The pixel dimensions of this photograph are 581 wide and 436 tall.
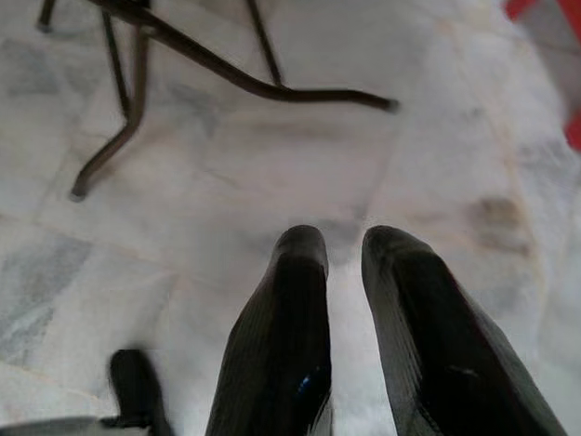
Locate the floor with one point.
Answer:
(223, 160)

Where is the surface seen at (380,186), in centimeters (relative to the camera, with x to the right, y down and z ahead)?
(16.9, -5.9, 69.8)

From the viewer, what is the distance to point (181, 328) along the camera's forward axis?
0.665 meters

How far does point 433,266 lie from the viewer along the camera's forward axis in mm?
70

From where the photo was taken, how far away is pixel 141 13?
379 millimetres

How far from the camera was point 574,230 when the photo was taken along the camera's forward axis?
2.153 feet

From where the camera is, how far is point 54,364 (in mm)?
675

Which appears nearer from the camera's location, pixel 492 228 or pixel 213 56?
pixel 213 56

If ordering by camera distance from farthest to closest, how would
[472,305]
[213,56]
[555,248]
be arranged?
[555,248] → [213,56] → [472,305]

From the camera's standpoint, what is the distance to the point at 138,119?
563 millimetres

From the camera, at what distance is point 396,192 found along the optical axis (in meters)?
0.692

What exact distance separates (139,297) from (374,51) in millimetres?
705

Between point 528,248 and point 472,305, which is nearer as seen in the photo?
point 472,305

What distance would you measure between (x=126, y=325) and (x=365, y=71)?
0.704 meters

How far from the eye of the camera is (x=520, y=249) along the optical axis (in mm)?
656

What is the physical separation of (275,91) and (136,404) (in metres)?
0.561

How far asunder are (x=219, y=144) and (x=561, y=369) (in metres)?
0.718

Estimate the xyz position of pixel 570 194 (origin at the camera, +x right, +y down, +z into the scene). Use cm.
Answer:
(50.4, -4.2, 67.1)
